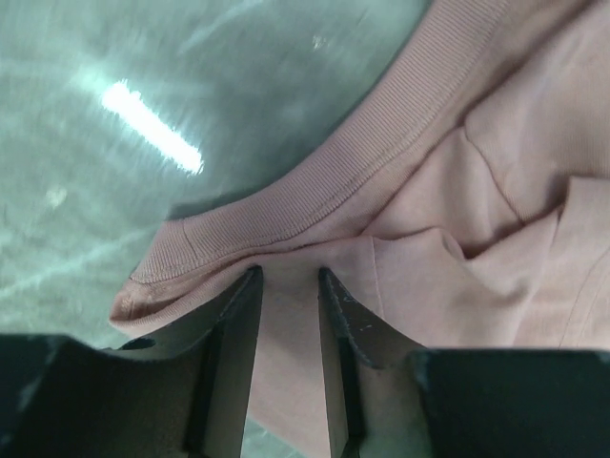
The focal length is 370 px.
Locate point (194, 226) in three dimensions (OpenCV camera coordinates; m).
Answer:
(-0.041, -0.002, 0.139)

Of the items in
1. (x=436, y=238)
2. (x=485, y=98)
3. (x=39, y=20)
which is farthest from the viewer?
(x=436, y=238)

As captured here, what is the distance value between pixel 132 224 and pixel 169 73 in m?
0.06

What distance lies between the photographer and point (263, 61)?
11.7cm

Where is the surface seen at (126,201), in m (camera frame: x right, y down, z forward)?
(-0.064, -0.011, 0.133)

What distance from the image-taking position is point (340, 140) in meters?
0.13

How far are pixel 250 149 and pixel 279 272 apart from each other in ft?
0.17

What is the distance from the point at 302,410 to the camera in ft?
0.64

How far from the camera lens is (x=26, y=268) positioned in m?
0.14

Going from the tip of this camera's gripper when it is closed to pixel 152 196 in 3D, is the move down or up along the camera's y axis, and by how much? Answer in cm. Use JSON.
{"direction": "up", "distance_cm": 3.0}

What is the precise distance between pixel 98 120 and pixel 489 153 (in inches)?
5.40

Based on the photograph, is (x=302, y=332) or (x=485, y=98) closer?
(x=485, y=98)

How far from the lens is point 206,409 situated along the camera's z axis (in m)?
0.07

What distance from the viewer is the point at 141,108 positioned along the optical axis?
0.12 metres

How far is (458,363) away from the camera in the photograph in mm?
33

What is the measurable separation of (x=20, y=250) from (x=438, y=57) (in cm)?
16.6

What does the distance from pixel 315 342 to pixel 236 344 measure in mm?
84

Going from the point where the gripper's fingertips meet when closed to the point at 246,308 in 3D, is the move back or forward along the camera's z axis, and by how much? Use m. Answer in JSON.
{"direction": "back", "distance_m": 0.041}

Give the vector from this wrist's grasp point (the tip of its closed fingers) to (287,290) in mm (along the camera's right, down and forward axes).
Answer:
(-1, 7, 8)

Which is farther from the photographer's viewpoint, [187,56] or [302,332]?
[302,332]

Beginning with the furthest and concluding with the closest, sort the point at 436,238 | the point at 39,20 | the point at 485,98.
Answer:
the point at 436,238 > the point at 485,98 > the point at 39,20

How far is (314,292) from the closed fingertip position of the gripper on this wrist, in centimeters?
1.6

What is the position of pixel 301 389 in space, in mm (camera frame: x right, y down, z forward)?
(-1, 80, 187)

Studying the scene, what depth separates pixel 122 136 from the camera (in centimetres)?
12.3

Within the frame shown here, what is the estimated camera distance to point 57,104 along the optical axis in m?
0.12

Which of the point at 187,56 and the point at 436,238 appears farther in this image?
the point at 436,238

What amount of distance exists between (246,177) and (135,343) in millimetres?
73
